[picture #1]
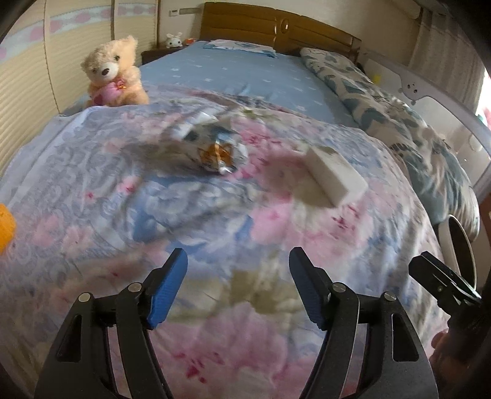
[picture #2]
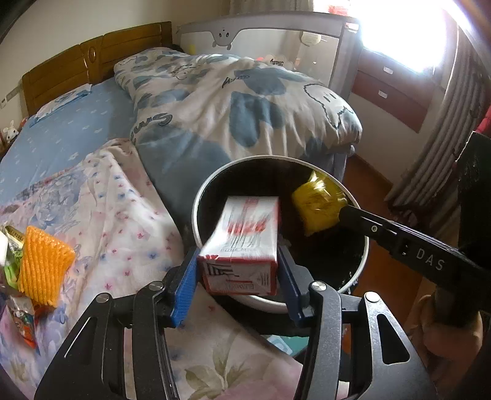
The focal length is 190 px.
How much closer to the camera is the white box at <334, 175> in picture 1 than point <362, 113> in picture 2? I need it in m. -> 0.894 meters.
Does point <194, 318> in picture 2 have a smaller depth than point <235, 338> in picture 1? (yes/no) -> No.
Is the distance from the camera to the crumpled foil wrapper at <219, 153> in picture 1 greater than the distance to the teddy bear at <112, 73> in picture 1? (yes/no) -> No.
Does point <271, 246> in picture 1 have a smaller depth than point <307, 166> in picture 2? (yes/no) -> Yes.
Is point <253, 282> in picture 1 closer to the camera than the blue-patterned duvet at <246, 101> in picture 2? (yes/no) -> Yes.
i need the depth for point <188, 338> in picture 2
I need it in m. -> ~0.120 meters.
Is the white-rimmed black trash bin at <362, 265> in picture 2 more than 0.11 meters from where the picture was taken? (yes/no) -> Yes.
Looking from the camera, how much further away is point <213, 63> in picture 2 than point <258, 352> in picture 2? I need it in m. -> ~0.493 meters.
